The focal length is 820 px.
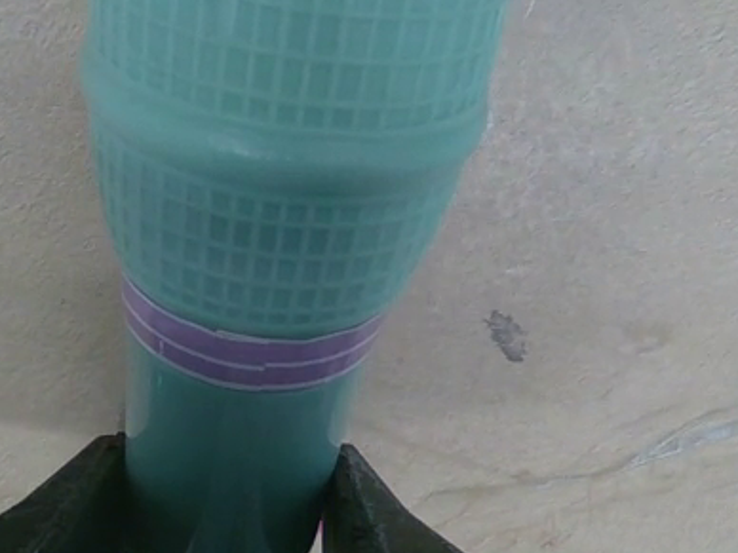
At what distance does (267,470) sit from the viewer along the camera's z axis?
108mm

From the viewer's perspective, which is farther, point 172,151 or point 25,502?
point 25,502

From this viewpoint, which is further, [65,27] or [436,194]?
[65,27]

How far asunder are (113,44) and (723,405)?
137 millimetres

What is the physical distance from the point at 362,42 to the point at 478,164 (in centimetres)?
6.0

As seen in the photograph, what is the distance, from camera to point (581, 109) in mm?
127

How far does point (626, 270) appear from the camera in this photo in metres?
0.144

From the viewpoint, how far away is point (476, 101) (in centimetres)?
8.6

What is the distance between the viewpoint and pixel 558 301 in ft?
0.478

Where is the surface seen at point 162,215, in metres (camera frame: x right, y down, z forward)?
(-0.021, -0.006, 0.081)

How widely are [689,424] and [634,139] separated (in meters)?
0.066

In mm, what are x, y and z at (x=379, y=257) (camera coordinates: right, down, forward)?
(1, -2, 87)

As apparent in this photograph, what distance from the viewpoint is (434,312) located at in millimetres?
143

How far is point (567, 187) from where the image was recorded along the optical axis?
0.133 metres

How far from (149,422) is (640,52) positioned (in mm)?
86

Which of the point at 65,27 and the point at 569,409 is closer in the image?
the point at 65,27

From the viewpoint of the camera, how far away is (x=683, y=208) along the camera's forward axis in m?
0.139
